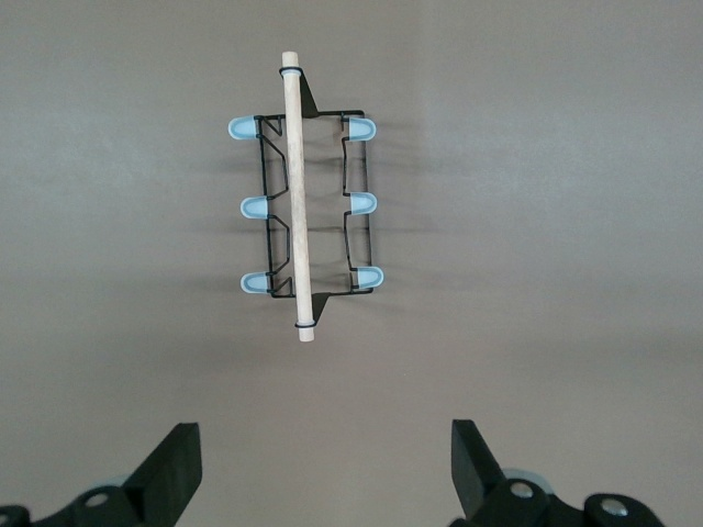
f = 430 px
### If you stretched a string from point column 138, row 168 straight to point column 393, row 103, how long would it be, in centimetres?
33.2 centimetres

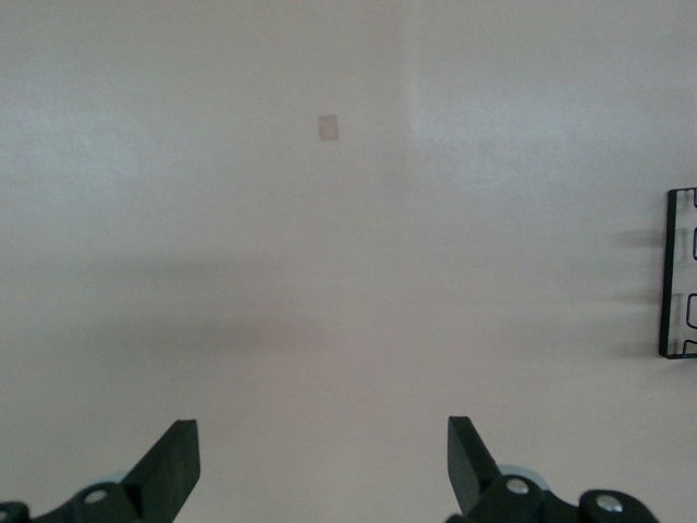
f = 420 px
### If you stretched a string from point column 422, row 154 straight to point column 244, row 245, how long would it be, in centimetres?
25.1 centimetres

